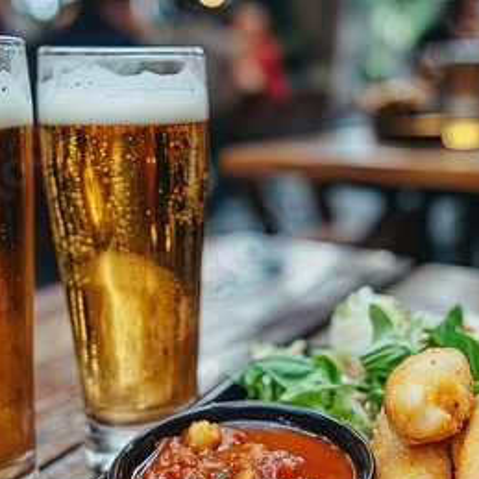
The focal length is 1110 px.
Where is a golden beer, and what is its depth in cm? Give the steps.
Pixel: (126, 224)
Opposite edges: (108, 465), (122, 50)
Apparent span = sqrt((122 - 108)^2 + (465 - 50)^2) = 415 px
True span: about 18.2 cm
Depth = focal length * true span / apparent span = 1110 * 18.2 / 415 = 48.7 cm
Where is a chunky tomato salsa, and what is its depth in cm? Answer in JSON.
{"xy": [241, 478], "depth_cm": 42.1}
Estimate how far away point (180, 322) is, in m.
0.513
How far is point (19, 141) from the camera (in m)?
0.430
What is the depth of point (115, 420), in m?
0.506
